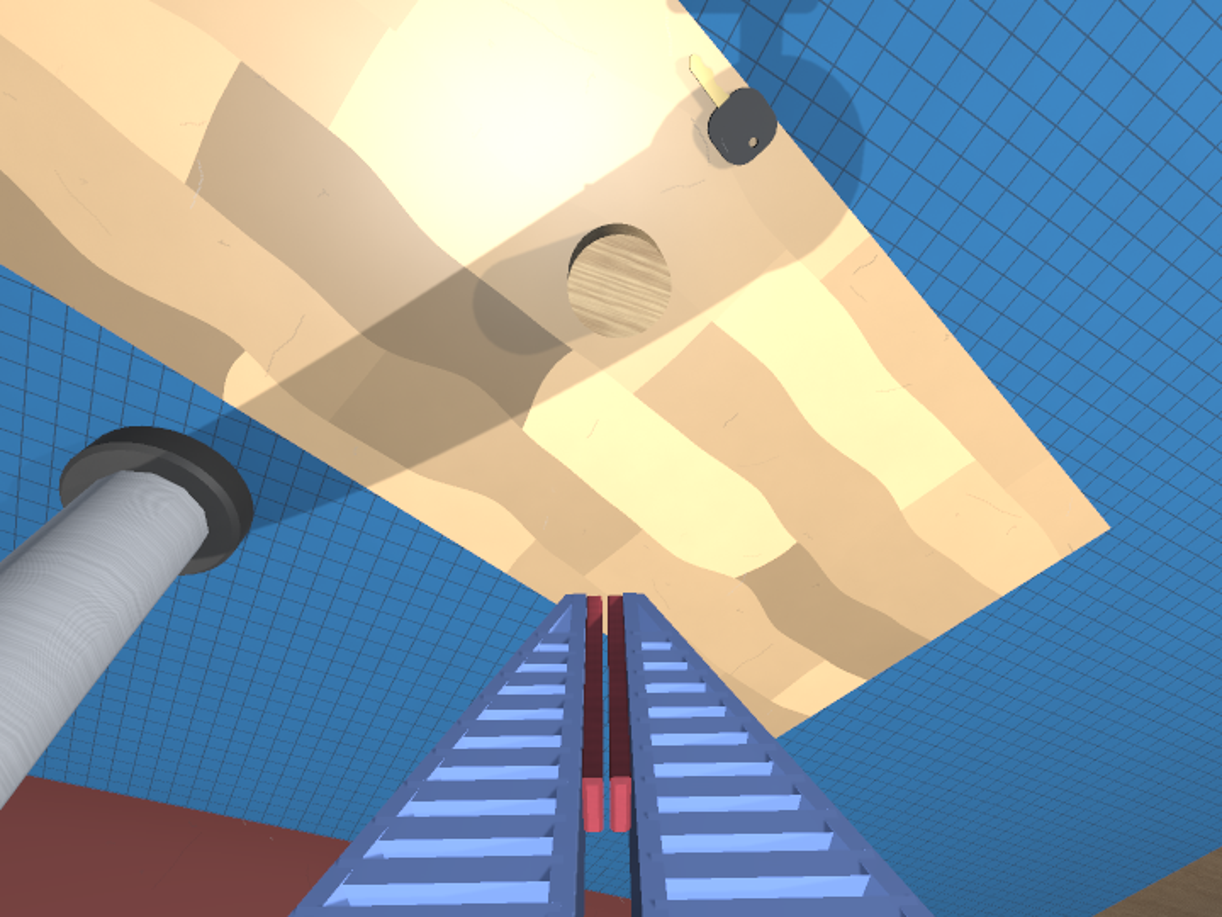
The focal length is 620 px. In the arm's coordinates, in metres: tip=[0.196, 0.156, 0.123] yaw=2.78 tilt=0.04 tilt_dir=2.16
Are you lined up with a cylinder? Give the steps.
Cylinder: pixel (618, 281)
Spot straight below the gripper: (584, 254)
Error right in the image ≈ 0.015 m
Error up in the image ≈ -0.011 m
Image right, in the arm's axes = (cos(yaw), sin(yaw)) = (cos(2.78), sin(2.78)) = (-0.935, 0.354)
Image up, in the arm's axes = (-sin(yaw), cos(yaw)) = (-0.354, -0.935)
Move = error right × image right + error up × image up = 0.015 × (-0.935, 0.354) + (-0.011) × (-0.354, -0.935) = (-0.010, 0.016) m
Goal = tip + move = (0.196, 0.156) + (-0.010, 0.016) = (0.186, 0.172) m
Distance to move = √((-0.010)² + 0.016²) = 0.019 m
Lined up (within 0.02 m)? 0.019 < 0.02, so yes
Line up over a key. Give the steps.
Key: pixel (735, 118)
Spot straight below the gripper: (584, 254)
Error right in the image ≈ 0.066 m
Error up in the image ≈ 0.051 m
Image right, in the arm's axes = (cos(yaw), sin(yaw)) = (cos(2.78), sin(2.78)) = (-0.935, 0.354)
Image up, in the arm's axes = (-sin(yaw), cos(yaw)) = (-0.354, -0.935)
Move = error right × image right + error up × image up = 0.066 × (-0.935, 0.354) + 0.051 × (-0.354, -0.935) = (-0.080, -0.024) m
Goal = tip + move = (0.196, 0.156) + (-0.080, -0.024) = (0.116, 0.132) m
Distance to move = √((-0.080)² + (-0.024)²) = 0.084 m
Lined up already (within 0.02 m)? 0.084 ≥ 0.02, so no
